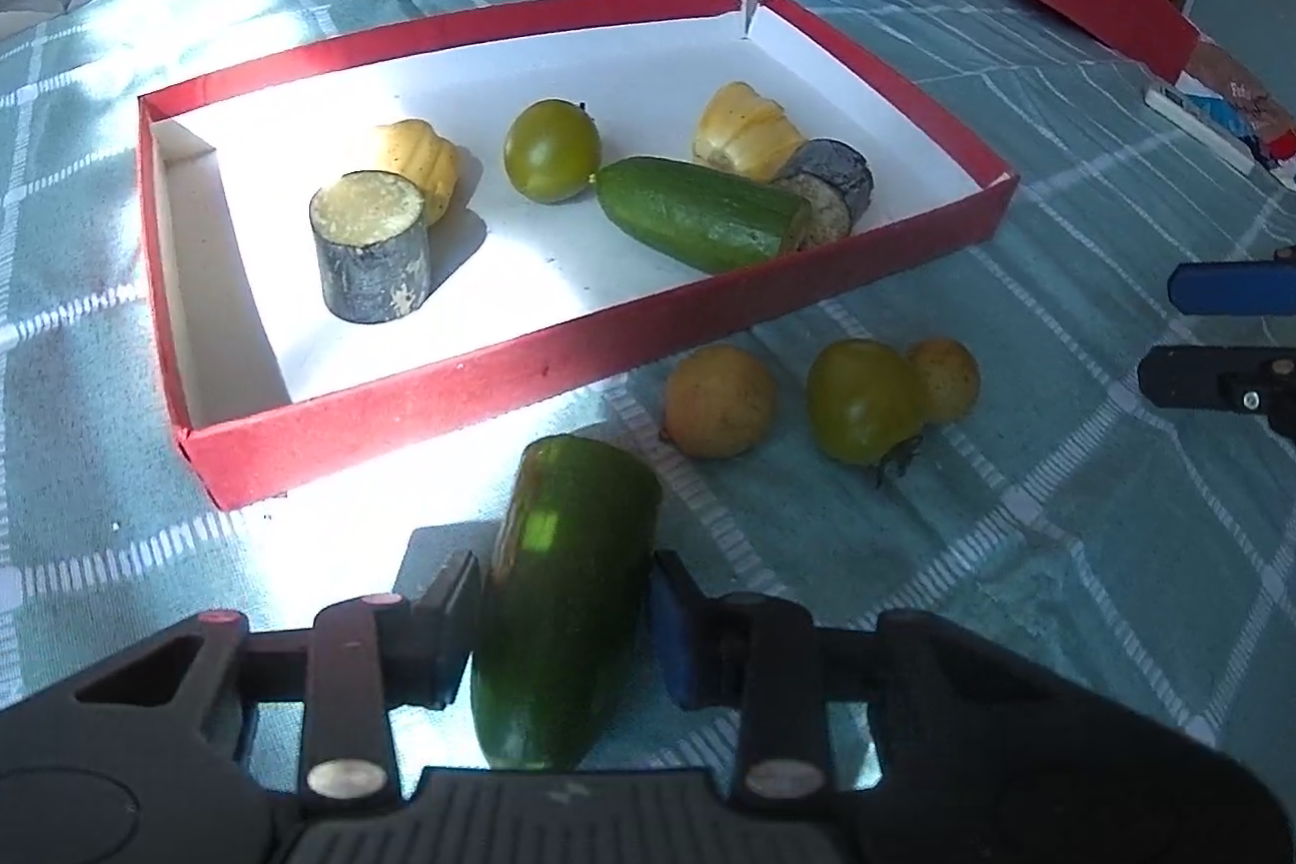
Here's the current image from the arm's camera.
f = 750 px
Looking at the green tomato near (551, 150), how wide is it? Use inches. 1.3 inches
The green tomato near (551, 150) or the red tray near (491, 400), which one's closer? the red tray
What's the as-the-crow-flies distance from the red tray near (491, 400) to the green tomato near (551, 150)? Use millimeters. 97 millimeters
